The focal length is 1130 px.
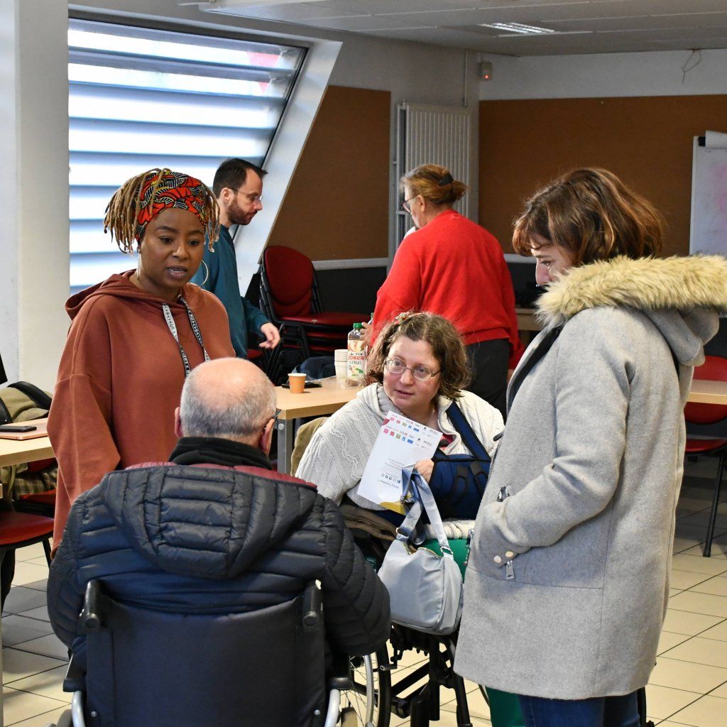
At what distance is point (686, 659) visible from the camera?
3990mm

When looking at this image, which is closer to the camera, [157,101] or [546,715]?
[546,715]

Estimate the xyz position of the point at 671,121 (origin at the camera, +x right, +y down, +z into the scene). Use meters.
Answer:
(2.47, -1.94, 9.02)

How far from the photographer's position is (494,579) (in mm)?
2021

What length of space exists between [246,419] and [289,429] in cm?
245

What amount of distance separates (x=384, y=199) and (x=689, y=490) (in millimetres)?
3580

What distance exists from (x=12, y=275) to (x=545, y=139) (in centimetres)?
548

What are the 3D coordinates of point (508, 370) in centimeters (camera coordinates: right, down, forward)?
(67, 3, 519)

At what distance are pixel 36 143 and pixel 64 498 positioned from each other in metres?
3.43

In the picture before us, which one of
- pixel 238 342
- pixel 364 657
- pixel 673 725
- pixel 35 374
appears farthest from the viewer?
pixel 35 374

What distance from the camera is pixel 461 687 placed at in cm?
281

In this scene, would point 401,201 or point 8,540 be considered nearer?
point 8,540

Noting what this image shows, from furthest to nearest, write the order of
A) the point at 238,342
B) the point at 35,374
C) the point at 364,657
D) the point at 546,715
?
the point at 35,374, the point at 238,342, the point at 364,657, the point at 546,715

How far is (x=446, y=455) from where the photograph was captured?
297 cm

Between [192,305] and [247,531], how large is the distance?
1.02 m

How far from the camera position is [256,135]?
27.2ft

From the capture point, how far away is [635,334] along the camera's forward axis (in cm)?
192

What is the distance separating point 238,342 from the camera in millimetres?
4133

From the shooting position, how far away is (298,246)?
844 centimetres

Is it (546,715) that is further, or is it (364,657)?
(364,657)

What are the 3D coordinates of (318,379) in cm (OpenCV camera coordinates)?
(-21, 7, 523)

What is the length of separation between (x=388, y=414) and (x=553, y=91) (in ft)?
23.8

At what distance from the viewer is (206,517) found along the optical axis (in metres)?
1.81
